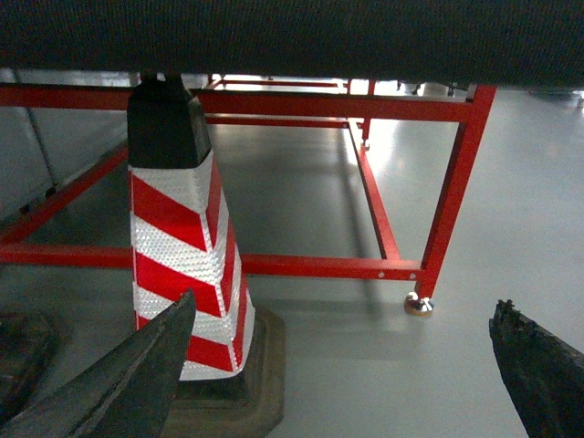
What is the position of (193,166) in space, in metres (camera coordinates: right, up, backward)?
(-0.148, 0.084, -0.516)

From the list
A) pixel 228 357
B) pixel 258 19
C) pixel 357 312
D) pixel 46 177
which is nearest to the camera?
pixel 258 19

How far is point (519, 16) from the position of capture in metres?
0.121

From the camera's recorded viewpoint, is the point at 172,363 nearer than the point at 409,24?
Yes

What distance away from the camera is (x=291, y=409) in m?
0.744

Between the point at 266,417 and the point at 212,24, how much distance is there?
723 millimetres

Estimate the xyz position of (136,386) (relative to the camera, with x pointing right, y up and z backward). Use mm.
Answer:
(-32, -32, -73)

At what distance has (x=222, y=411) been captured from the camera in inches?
27.54

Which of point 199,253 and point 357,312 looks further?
point 357,312

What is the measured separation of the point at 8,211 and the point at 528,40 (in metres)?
1.455

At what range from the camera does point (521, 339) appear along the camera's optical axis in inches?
3.39

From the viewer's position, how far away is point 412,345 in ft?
2.928

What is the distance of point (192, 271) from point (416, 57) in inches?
20.15

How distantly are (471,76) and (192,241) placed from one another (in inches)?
19.09

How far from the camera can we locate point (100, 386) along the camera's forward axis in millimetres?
68

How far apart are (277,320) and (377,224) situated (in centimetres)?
42.2

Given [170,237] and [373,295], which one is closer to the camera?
[170,237]

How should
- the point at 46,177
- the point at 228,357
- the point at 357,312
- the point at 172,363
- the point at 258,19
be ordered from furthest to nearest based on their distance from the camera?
the point at 46,177
the point at 357,312
the point at 228,357
the point at 258,19
the point at 172,363

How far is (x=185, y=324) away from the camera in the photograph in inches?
3.89

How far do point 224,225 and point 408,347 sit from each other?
1.819 ft

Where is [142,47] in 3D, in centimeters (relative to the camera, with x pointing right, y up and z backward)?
(-5.6, 6.4, -13.0)

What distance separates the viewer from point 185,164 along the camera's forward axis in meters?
0.513

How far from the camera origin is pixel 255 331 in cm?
86.5
